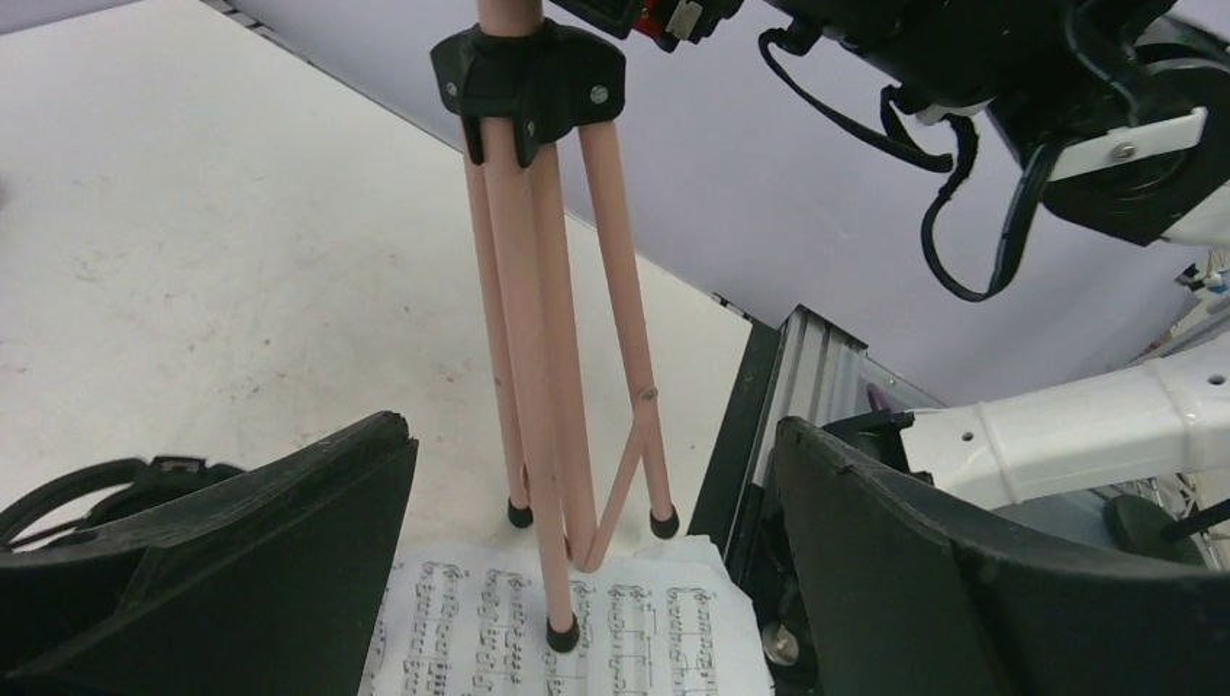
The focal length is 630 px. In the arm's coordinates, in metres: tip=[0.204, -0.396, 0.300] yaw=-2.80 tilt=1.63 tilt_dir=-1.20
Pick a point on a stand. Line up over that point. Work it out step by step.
Stand: pixel (527, 71)
Going straight down, the gripper lands: below the image
Error right in the image ≈ -0.036 m
Error up in the image ≈ 0.095 m
Image right, in the arm's axes = (cos(yaw), sin(yaw)) = (cos(-2.80), sin(-2.80)) = (-0.942, -0.335)
Image up, in the arm's axes = (-sin(yaw), cos(yaw)) = (0.335, -0.942)
Move = error right × image right + error up × image up = -0.036 × (-0.942, -0.335) + 0.095 × (0.335, -0.942) = (0.066, -0.077) m
Goal = tip + move = (0.204, -0.396) + (0.066, -0.077) = (0.270, -0.473) m
Distance to move = √(0.066² + (-0.077)²) = 0.101 m
Lined up already (within 0.02 m)? 0.101 ≥ 0.02, so no
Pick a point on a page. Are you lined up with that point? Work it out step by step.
Page: pixel (663, 612)
Going straight down, the gripper lands: below the image
Error right in the image ≈ 0.154 m
Error up in the image ≈ 0.078 m
Image right, in the arm's axes = (cos(yaw), sin(yaw)) = (cos(-2.80), sin(-2.80)) = (-0.942, -0.335)
Image up, in the arm's axes = (-sin(yaw), cos(yaw)) = (0.335, -0.942)
Move = error right × image right + error up × image up = 0.154 × (-0.942, -0.335) + 0.078 × (0.335, -0.942) = (-0.119, -0.125) m
Goal = tip + move = (0.204, -0.396) + (-0.119, -0.125) = (0.085, -0.521) m
Distance to move = √((-0.119)² + (-0.125)²) = 0.173 m
Lined up (within 0.02 m)? 0.173 ≥ 0.02, so no
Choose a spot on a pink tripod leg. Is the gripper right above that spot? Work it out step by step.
Pink tripod leg: pixel (599, 141)
Going straight down, the gripper lands: below the image
Error right in the image ≈ -0.007 m
Error up in the image ≈ 0.110 m
Image right, in the arm's axes = (cos(yaw), sin(yaw)) = (cos(-2.80), sin(-2.80)) = (-0.942, -0.335)
Image up, in the arm's axes = (-sin(yaw), cos(yaw)) = (0.335, -0.942)
Move = error right × image right + error up × image up = -0.007 × (-0.942, -0.335) + 0.110 × (0.335, -0.942) = (0.043, -0.101) m
Goal = tip + move = (0.204, -0.396) + (0.043, -0.101) = (0.247, -0.497) m
Distance to move = √(0.043² + (-0.101)²) = 0.110 m
Lined up (within 0.02 m)? 0.110 ≥ 0.02, so no
